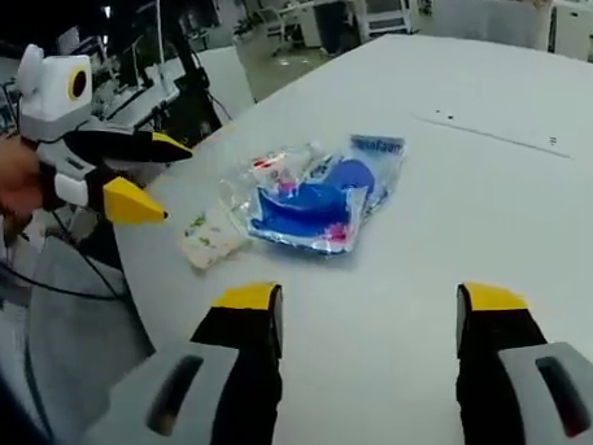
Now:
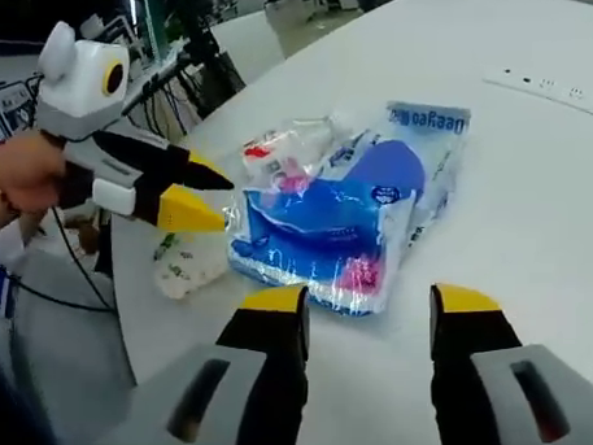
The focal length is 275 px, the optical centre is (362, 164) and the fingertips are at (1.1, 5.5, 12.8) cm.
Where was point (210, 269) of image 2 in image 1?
[231, 241]
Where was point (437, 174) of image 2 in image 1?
[383, 180]
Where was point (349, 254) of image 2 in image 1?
[327, 223]
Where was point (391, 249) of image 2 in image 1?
[354, 215]
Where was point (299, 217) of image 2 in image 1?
[297, 201]
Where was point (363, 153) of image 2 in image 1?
[333, 168]
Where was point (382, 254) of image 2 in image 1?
[349, 218]
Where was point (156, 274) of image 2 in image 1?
[186, 247]
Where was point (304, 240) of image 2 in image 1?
[299, 215]
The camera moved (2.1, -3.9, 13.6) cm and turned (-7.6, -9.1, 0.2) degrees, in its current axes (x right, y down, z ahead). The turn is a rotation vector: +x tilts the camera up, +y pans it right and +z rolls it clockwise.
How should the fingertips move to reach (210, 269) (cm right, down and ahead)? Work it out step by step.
Match in image 1: (231, 241)
Lens distortion: too large to triangulate
Depth by eye ≈ 19.9 cm
Right of the camera ≈ -13.2 cm
Down from the camera ≈ 9.1 cm
From the fingertips = (right, down, depth) − fingertips = (-13.2, 9.1, 19.9) − (1.1, 5.5, 12.8) = (-14.3, 3.6, 7.1) cm
Between the fingers? no
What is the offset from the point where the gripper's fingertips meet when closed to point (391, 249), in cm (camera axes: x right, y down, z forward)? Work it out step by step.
Match in image 1: (354, 215)
Lens distortion: small
Corrected for the turn = (354, 215) rotated by (7.6, 9.1, -0.2) degrees = (398, 178)
Shift in y = 178 − 249 = -71 px
Pixels from centre = 178 − 164 = 14 px
Depth = (focal length × move down − pixels from centre × move ahead) / shift = (275 × (-3.9) − 14 × 13.6) / (-71) = (-1072.5 − 190.4) / (-71) = -1262.9 / (-71) = 17.8 cm
Right of the camera ≈ 1.9 cm
Down from the camera ≈ 5.7 cm
From the fingertips = (right, down, depth) − fingertips = (1.9, 5.7, 17.8) − (1.1, 5.5, 12.8) = (0.8, 0.2, 5.0) cm
Between the fingers? no
